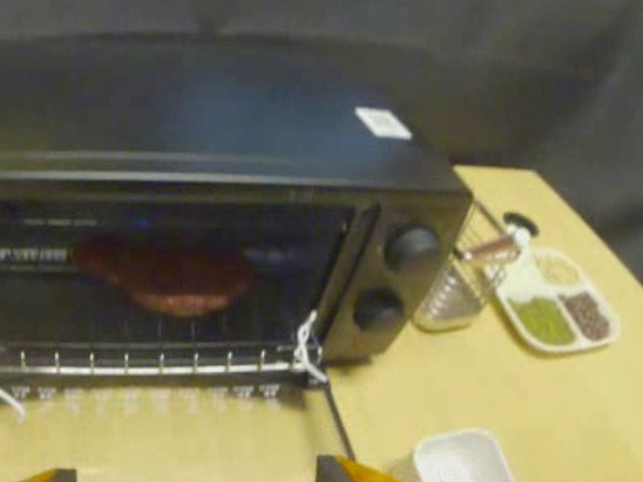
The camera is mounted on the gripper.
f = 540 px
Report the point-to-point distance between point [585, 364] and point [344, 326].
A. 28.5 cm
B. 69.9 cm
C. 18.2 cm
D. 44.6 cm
A.

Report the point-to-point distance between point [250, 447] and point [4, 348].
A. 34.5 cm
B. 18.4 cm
B.

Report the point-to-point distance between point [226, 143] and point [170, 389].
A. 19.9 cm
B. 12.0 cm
A.

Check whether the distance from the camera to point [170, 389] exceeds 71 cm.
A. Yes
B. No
B.

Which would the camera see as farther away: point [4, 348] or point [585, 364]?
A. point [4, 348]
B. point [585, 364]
B.

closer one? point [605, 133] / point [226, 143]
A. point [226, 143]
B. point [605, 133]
A.

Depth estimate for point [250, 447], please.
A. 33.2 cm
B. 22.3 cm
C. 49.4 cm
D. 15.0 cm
A.

